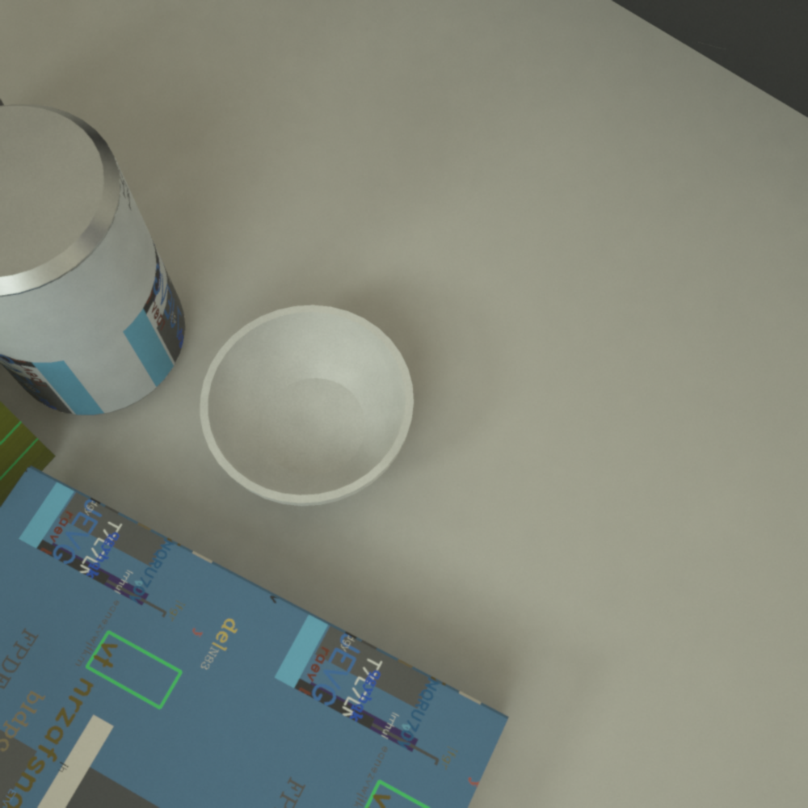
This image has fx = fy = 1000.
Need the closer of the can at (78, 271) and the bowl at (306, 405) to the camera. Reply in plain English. In the depth comparison of the can at (78, 271) and the bowl at (306, 405), the closer one is the can.
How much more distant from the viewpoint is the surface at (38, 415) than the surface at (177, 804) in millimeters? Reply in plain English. Along the viewing axis, the surface at (38, 415) lies beyond the surface at (177, 804) by 87 millimeters.
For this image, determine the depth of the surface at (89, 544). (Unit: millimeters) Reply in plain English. In this image, the depth of the surface at (89, 544) is roughly 357 millimeters.
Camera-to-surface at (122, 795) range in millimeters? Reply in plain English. The depth of the surface at (122, 795) is 325 millimeters.
